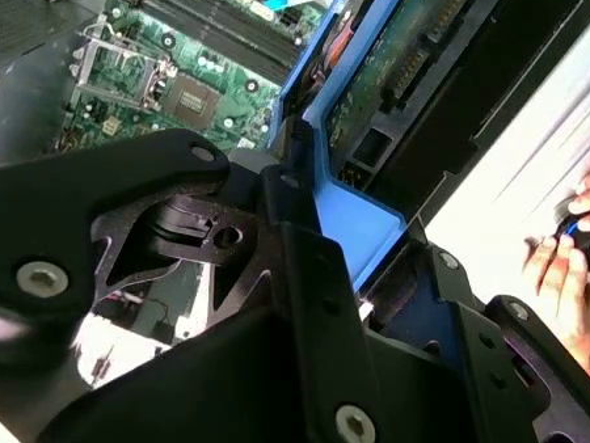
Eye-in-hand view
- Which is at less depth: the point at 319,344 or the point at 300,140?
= point at 319,344
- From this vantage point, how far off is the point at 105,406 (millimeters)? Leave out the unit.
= 62
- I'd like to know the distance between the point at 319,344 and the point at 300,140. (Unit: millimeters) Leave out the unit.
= 86
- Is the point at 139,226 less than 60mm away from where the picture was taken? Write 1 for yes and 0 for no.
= 0
